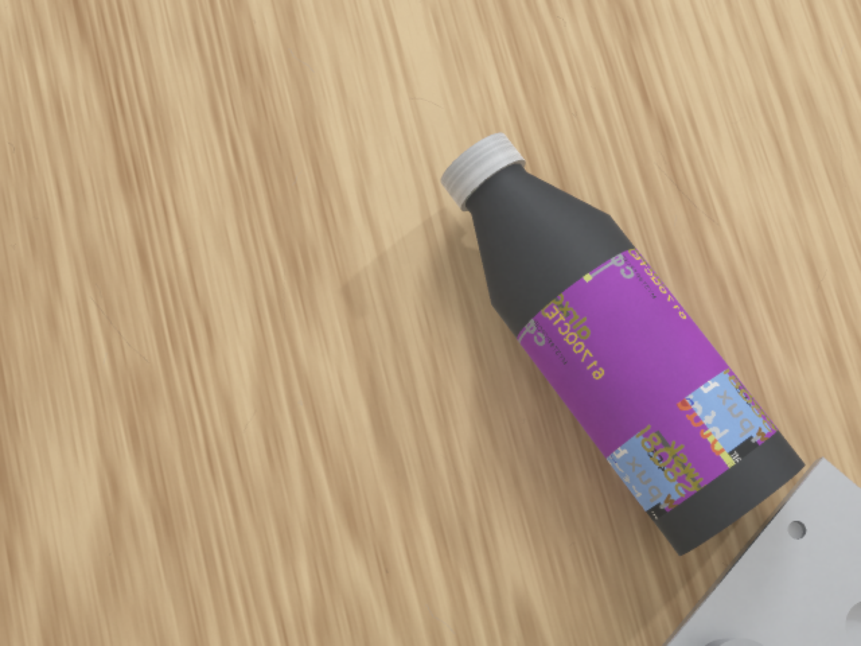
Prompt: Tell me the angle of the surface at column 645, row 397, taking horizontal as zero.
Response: ~21 deg

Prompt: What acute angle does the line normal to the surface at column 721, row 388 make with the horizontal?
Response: ~57 deg

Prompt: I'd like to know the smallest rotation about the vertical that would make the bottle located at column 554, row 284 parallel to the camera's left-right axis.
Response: ~54 deg

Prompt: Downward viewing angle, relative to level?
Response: ~76 deg

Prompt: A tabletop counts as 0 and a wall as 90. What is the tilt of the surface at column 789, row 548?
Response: ~0 deg

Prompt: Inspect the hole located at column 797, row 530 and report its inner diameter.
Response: ~0.7cm

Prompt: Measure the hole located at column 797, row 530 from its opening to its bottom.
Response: ~0.4cm

